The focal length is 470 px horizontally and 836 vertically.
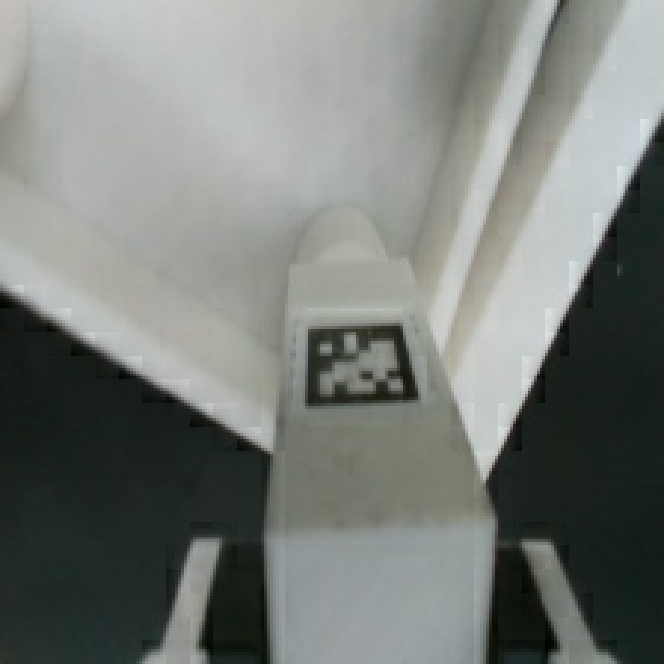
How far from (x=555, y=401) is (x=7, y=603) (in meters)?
0.201

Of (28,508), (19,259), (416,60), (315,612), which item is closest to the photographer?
(315,612)

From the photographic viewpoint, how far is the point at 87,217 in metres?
0.140

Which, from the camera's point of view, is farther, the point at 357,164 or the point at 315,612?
the point at 357,164

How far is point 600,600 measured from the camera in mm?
189

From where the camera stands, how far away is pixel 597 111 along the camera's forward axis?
0.120 m

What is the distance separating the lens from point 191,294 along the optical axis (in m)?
0.147

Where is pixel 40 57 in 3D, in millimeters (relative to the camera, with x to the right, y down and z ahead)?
(-82, -42, 130)

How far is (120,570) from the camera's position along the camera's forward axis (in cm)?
16.8

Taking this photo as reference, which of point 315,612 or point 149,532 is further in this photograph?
point 149,532

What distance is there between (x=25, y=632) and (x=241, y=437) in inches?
3.58

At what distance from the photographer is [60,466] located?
158 millimetres

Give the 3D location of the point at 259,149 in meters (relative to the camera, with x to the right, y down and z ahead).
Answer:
(-0.023, -0.030, 0.140)

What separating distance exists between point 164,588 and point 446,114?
0.441 ft

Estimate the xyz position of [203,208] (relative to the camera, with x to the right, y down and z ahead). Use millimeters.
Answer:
(-41, -20, 142)

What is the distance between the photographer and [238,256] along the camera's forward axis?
0.479 feet

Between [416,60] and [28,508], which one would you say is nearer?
[416,60]

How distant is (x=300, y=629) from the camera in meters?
0.062

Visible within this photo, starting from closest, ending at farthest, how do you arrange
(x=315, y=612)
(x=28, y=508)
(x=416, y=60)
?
(x=315, y=612)
(x=416, y=60)
(x=28, y=508)

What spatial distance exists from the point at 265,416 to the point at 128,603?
0.270 ft

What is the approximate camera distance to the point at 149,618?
6.82 inches

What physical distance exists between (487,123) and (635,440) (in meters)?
0.107

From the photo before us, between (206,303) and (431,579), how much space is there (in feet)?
0.343
